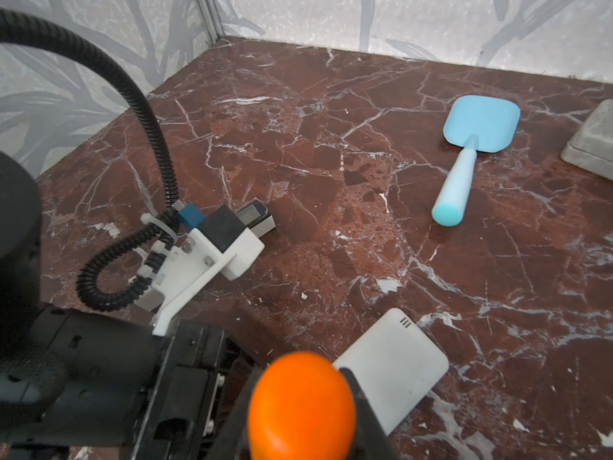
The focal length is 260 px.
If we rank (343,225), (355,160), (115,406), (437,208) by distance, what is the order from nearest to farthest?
1. (115,406)
2. (437,208)
3. (343,225)
4. (355,160)

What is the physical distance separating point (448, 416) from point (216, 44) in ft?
2.374

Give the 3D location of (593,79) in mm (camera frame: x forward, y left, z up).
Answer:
(370, -393, 192)

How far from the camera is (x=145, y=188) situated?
14.04 inches

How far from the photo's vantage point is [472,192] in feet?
0.920

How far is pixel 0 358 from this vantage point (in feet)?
0.310

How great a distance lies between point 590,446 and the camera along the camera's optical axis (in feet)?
0.552

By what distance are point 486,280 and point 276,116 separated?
1.106 ft

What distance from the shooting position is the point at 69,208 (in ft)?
1.163

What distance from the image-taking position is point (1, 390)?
0.096 m

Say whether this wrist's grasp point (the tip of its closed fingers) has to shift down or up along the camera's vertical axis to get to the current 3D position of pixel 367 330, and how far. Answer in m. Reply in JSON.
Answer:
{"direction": "down", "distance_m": 0.024}

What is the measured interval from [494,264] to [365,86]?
31.0cm

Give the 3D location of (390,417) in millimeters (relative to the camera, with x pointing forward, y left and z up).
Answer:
(176, -57, -119)

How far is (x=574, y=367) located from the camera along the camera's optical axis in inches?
7.51

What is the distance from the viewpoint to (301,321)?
23.1 centimetres

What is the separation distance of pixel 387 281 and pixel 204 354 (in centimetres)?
16.7

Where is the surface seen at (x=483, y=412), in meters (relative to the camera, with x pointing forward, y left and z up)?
(0.183, -0.123, -0.119)

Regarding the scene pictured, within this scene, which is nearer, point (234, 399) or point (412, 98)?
point (234, 399)

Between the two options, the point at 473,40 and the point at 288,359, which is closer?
the point at 288,359

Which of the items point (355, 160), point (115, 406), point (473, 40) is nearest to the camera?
point (115, 406)

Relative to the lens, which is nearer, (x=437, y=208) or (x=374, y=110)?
(x=437, y=208)

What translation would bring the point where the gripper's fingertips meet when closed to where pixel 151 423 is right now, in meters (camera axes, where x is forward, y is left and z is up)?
(0.012, 0.061, -0.025)

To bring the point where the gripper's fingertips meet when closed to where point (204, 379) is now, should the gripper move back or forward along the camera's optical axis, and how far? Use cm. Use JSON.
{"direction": "forward", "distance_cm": 3.2}

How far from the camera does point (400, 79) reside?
40.9 centimetres

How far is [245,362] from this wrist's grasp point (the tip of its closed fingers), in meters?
0.080

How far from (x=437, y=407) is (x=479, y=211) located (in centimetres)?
17.7

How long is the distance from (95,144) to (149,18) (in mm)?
295
